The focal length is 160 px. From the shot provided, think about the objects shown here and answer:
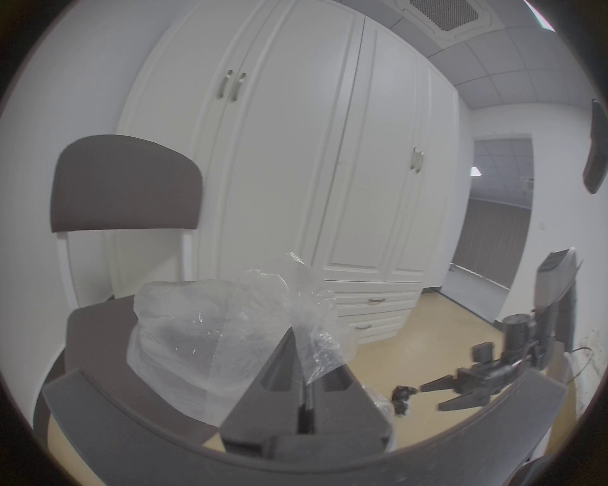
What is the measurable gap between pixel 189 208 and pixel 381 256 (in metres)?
0.75

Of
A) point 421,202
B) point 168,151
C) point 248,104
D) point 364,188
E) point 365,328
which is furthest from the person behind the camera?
point 365,328

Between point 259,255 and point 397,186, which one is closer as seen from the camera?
point 259,255

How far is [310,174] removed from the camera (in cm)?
51.6

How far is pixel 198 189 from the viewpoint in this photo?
15.53 inches

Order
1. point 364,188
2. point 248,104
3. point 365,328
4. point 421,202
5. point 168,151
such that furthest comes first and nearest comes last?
point 365,328 > point 421,202 > point 364,188 > point 248,104 > point 168,151

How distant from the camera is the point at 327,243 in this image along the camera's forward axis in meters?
0.61

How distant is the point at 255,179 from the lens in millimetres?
475

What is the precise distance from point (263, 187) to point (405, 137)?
645 millimetres

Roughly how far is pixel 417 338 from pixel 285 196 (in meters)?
1.35

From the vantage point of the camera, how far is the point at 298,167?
499mm

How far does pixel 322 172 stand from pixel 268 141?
0.20m

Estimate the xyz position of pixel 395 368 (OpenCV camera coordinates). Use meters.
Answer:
(0.512, 0.699, 0.707)

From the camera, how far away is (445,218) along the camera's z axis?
79.0 cm

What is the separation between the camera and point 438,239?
803 mm

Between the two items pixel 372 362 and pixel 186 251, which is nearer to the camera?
pixel 186 251

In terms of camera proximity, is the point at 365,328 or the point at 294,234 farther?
the point at 365,328

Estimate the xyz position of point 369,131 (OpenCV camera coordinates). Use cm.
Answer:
(25.0, -42.8, 52.2)

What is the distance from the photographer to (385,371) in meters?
0.68

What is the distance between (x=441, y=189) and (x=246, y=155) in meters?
0.97

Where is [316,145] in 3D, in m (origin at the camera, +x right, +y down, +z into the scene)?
(0.041, -0.324, 0.493)

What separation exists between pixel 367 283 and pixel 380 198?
38.0 centimetres

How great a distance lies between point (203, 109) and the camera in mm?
365
